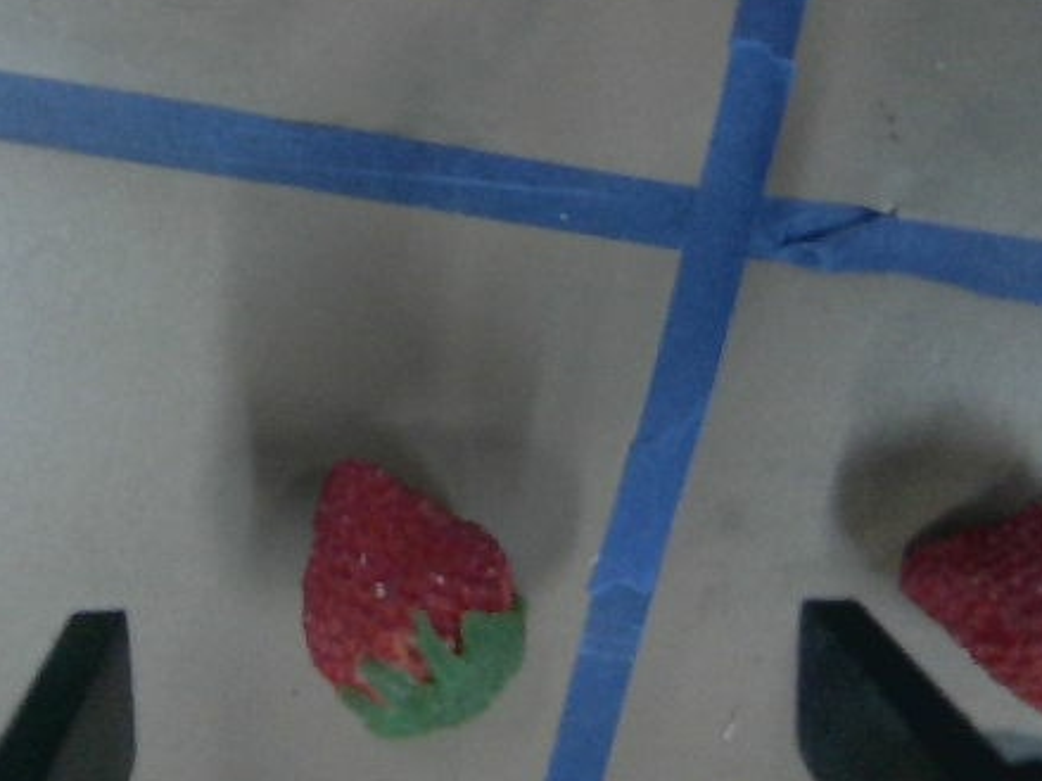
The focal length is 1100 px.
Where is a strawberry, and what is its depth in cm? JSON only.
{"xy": [409, 608], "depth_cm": 14.9}
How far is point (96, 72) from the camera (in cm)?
15.7
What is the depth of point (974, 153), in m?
0.166
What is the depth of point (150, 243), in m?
0.163
